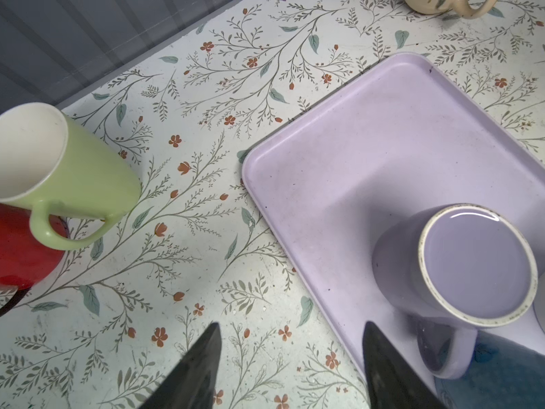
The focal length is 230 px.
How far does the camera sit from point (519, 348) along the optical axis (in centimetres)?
15.4

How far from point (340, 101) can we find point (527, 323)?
0.933 ft

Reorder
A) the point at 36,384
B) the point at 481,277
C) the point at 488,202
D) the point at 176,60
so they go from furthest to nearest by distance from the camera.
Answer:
the point at 176,60
the point at 36,384
the point at 488,202
the point at 481,277

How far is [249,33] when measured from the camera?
1.116 feet

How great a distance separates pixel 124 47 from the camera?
0.373 metres

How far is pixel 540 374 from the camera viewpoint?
0.423 ft

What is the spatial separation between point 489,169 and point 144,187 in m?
0.401

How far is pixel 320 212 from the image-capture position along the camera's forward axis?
25.1cm

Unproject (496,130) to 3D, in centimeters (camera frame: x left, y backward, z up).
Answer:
(-25.1, -23.5, 7.8)

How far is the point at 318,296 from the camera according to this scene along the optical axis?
22.8 centimetres

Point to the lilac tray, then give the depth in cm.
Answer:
[352, 159], 26.2 cm

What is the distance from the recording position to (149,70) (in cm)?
34.7

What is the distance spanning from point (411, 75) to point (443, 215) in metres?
0.214

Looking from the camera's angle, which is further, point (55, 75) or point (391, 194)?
point (55, 75)

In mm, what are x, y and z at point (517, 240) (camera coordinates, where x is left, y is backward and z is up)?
(-164, -140, -23)

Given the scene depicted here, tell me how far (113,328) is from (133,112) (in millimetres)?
251

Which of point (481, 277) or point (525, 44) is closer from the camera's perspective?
point (481, 277)

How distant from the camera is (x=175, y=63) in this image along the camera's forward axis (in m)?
0.345
